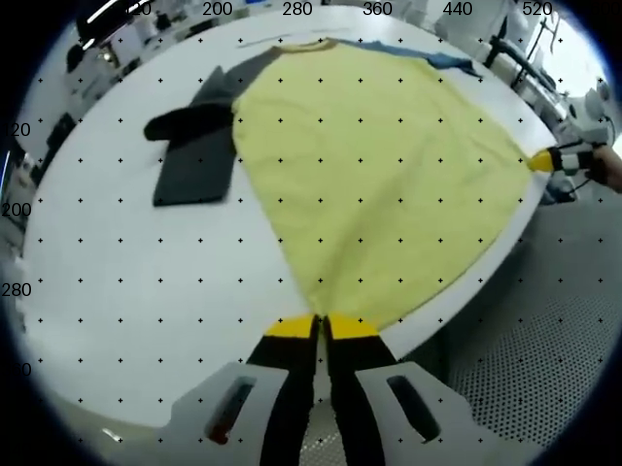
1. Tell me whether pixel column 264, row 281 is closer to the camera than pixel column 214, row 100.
yep
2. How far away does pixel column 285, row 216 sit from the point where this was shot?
Pixel column 285, row 216 appears at a camera distance of 145 mm.
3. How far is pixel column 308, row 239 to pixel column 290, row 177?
Between pixel column 308, row 239 and pixel column 290, row 177, the distance is 53 mm.
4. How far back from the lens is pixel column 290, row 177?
The depth of pixel column 290, row 177 is 156 mm.
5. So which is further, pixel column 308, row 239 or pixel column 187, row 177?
In this photo, of pixel column 308, row 239 and pixel column 187, row 177, the more distant one is pixel column 187, row 177.
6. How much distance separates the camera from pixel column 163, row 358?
Relative to the camera, pixel column 163, row 358 sits at a depth of 103 mm.
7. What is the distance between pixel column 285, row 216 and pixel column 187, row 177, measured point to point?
The real-world distance between pixel column 285, row 216 and pixel column 187, row 177 is approximately 105 mm.
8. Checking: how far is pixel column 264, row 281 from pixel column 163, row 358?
Pixel column 264, row 281 and pixel column 163, row 358 are 111 mm apart.
